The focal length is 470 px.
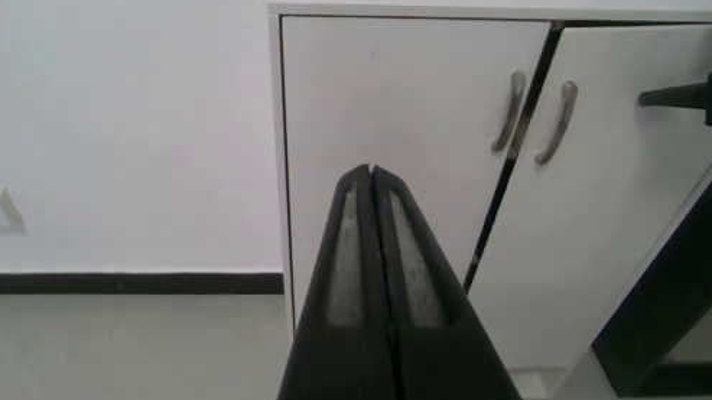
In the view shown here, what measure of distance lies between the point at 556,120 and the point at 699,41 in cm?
13.8

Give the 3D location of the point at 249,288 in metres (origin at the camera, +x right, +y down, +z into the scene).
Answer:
(-0.244, 0.198, 1.059)

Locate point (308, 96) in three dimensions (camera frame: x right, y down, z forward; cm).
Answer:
(-4.6, -9.8, 44.6)

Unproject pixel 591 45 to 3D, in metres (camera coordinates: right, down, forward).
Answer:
(0.216, -0.143, 0.448)

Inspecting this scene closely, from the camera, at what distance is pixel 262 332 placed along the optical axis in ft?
3.317

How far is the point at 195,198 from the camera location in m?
0.888

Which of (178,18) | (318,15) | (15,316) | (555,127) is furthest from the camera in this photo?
(15,316)

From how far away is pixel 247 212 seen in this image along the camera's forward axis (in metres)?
0.921

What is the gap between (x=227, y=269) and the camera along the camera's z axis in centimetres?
102.7

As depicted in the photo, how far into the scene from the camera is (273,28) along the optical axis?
0.389 metres

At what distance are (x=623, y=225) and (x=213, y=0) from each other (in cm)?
62.6

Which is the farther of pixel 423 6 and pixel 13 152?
pixel 13 152

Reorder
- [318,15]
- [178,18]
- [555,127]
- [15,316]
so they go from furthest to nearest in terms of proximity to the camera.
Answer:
[15,316], [178,18], [555,127], [318,15]

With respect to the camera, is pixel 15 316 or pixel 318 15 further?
pixel 15 316

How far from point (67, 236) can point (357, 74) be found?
0.788 m

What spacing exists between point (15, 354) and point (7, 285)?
0.531ft

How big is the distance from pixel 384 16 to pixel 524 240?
36.0 centimetres

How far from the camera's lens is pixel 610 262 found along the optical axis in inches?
26.45

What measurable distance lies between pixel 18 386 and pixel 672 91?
3.785 ft

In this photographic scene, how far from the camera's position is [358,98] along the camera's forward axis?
17.99 inches

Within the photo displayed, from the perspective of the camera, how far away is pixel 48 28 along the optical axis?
2.161 ft

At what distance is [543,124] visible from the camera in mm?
503

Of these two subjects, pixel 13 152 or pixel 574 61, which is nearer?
pixel 574 61
